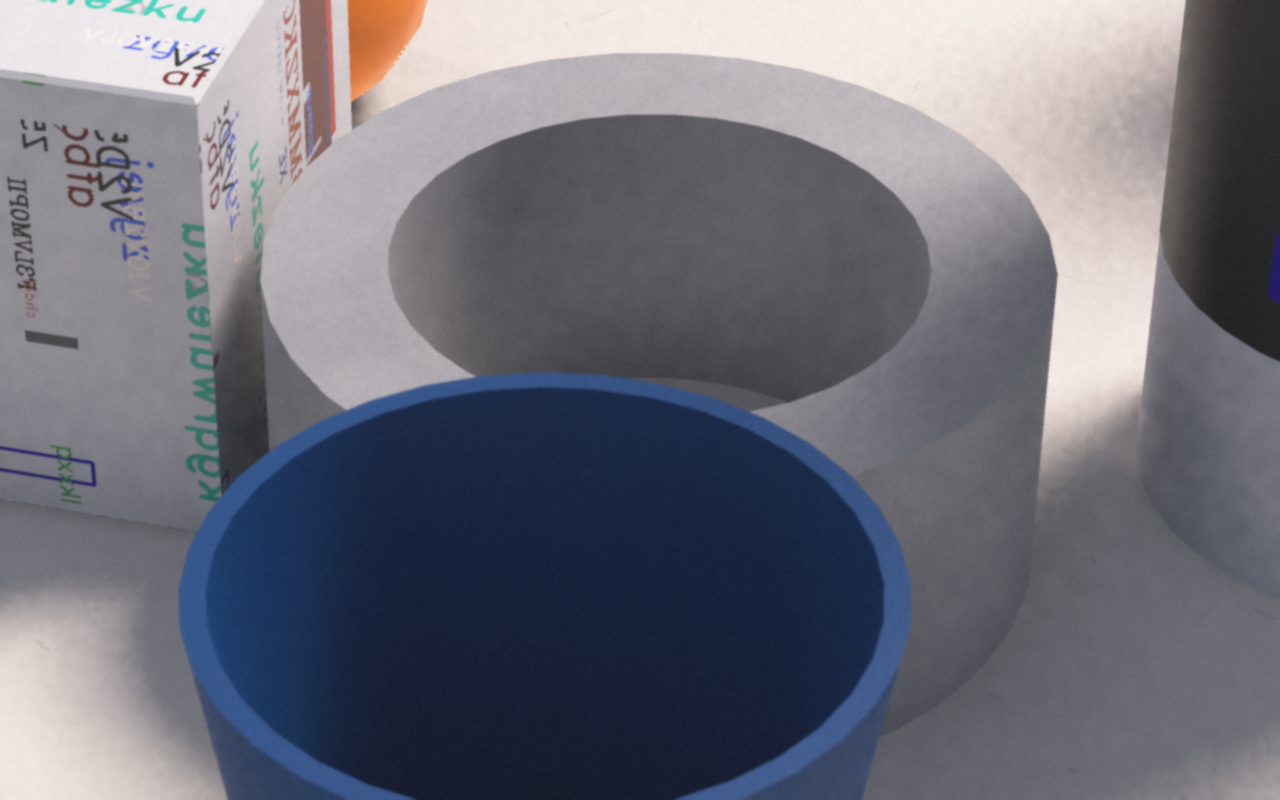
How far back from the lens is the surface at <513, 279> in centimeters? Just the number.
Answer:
58
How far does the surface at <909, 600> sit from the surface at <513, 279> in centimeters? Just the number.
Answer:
16
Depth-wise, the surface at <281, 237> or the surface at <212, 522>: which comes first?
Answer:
surface at <212, 522>
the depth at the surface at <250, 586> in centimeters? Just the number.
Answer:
45
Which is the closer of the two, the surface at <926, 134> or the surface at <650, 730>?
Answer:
surface at <650, 730>
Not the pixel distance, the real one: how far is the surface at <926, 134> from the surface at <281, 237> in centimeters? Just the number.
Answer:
10
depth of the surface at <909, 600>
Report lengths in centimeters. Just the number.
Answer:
43
